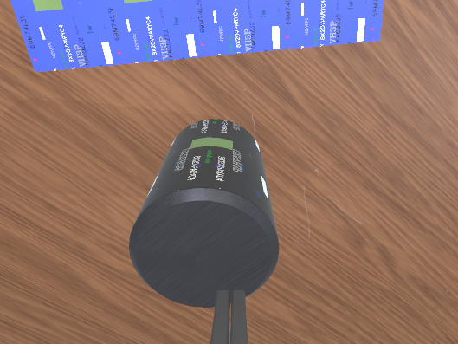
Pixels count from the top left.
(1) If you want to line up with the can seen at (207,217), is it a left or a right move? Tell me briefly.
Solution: From what I can see, left.
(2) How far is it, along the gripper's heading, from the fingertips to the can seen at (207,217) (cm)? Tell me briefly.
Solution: 1.8 centimetres in the pointing direction.
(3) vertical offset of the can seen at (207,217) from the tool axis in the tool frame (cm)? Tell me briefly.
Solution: Target offset 2.9 centimetres up.
